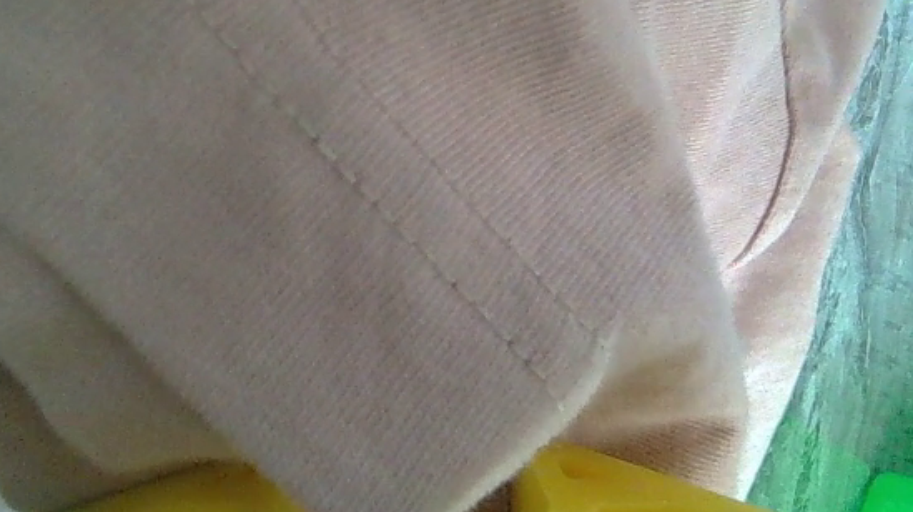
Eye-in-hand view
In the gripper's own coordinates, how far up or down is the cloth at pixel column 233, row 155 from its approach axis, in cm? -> up by 5.2 cm
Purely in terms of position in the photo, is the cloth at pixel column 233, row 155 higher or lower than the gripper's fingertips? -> higher
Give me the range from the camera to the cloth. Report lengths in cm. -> about 5.8 cm
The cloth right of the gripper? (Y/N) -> N
